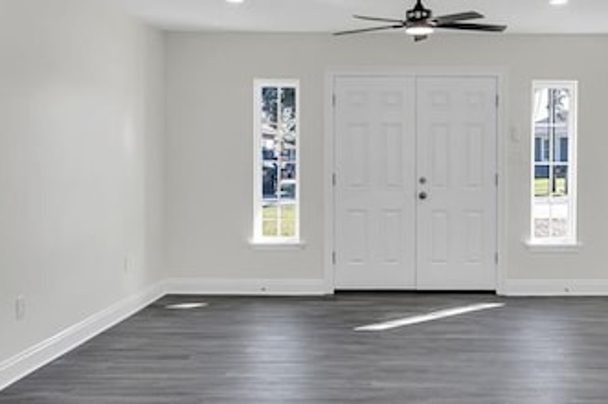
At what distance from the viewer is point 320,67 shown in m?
6.41

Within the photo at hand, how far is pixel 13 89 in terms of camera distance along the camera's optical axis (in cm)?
419

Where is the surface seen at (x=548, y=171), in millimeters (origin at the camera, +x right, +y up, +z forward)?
(2287, 281, 6223)

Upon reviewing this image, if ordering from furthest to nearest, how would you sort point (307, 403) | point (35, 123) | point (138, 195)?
1. point (138, 195)
2. point (35, 123)
3. point (307, 403)

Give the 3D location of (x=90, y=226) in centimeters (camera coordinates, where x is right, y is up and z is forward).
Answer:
(-147, -17, 521)

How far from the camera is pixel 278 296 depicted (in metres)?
6.49

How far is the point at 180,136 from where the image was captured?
6.60 metres

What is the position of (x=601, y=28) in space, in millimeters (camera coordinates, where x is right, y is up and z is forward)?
(2586, 1516, 5661)

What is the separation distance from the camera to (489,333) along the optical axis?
16.2 ft

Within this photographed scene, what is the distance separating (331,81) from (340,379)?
3.17 metres

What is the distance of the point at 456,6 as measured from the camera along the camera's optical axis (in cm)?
499

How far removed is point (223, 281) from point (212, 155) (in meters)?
1.17

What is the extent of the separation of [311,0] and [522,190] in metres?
2.72

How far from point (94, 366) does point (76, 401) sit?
63 centimetres

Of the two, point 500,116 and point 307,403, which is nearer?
point 307,403

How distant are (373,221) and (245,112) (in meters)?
1.55

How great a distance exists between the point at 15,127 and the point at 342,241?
3140 millimetres

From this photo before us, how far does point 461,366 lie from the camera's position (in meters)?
4.20

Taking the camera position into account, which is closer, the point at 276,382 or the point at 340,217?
the point at 276,382

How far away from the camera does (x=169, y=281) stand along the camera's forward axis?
6.68m

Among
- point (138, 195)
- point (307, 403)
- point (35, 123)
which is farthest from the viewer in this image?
point (138, 195)

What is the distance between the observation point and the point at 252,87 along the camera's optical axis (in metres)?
6.49
